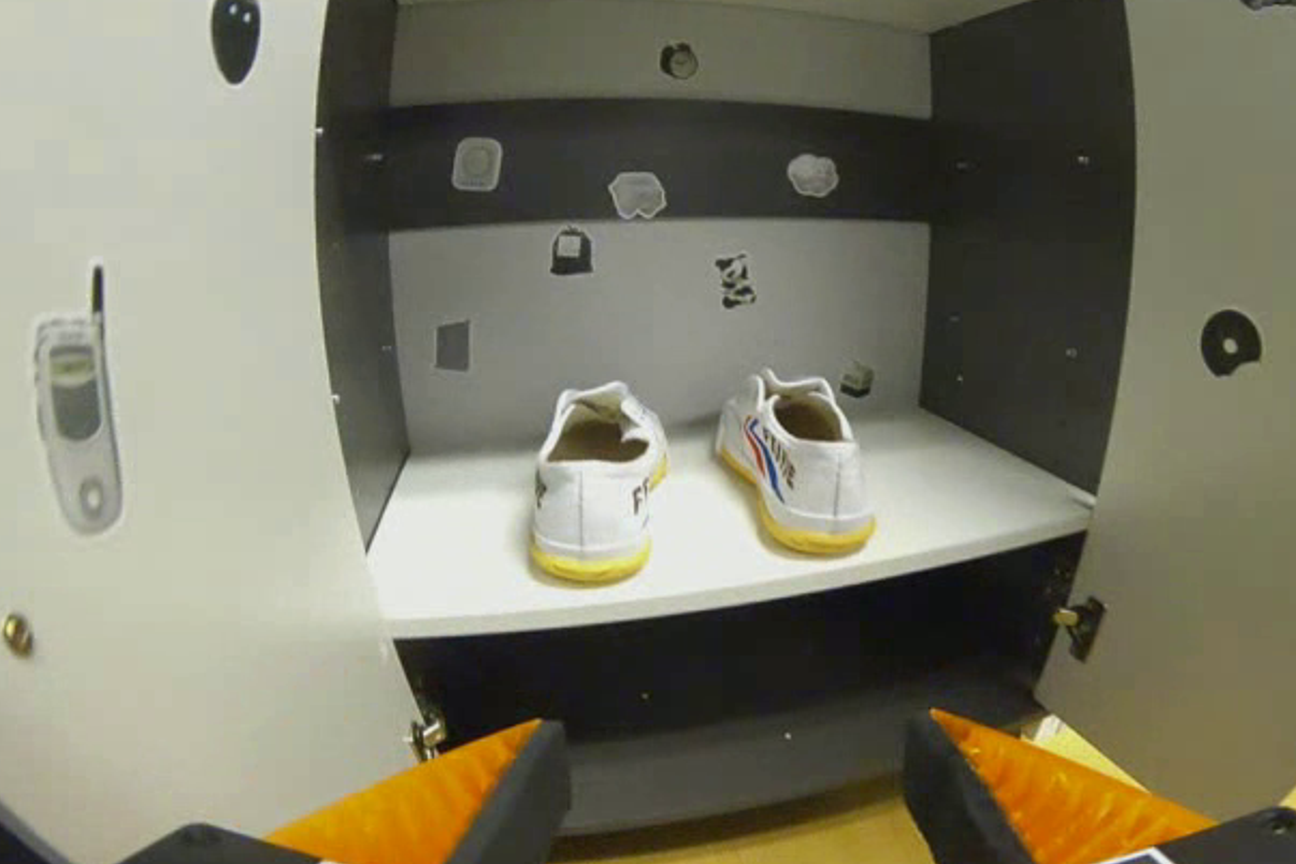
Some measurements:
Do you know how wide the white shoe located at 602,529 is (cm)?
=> The span of the white shoe located at 602,529 from edge to edge is 5.8 centimeters.
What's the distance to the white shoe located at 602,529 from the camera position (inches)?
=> In camera coordinates, the white shoe located at 602,529 has a depth of 13.1 inches.
